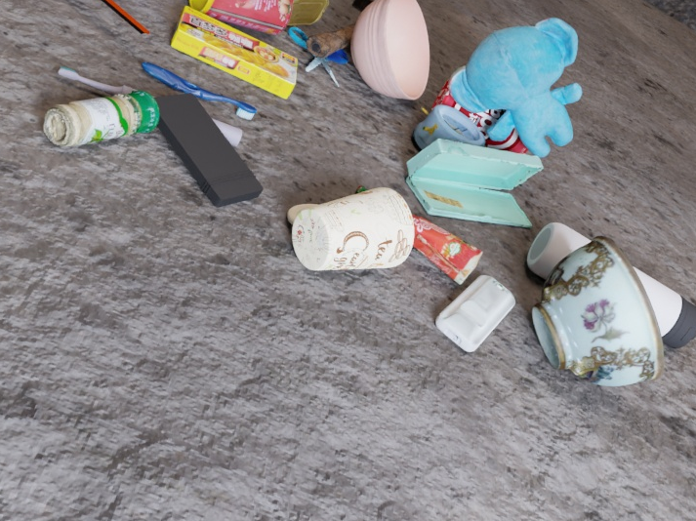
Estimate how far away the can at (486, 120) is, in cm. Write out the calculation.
Edge pixels: (442, 87), (528, 153)
Physical size ≈ 15.5 cm
Apparent size = sqrt((528 - 442)^2 + (153 - 87)^2) = 108 px
Focal length ≈ 900 px
Distance = focal length * physical size / apparent size = 900 * 15.5 / 108 = 129.2 cm
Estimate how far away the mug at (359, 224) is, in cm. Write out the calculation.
Edge pixels: (291, 243), (414, 223)
Physical size ≈ 12.3 cm
Apparent size = sqrt((414 - 291)^2 + (243 - 223)^2) = 125 px
Distance = focal length * physical size / apparent size = 900 * 12.3 / 125 = 88.6 cm
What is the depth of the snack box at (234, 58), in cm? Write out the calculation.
Edge pixels: (176, 25), (296, 80)
Physical size ≈ 16.0 cm
Apparent size = sqrt((296 - 176)^2 + (80 - 25)^2) = 132 px
Distance = focal length * physical size / apparent size = 900 * 16.0 / 132 = 109.1 cm
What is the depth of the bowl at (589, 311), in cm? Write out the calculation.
Edge pixels: (598, 236), (599, 385)
Physical size ≈ 15.5 cm
Apparent size = sqrt((599 - 598)^2 + (385 - 236)^2) = 149 px
Distance = focal length * physical size / apparent size = 900 * 15.5 / 149 = 93.6 cm
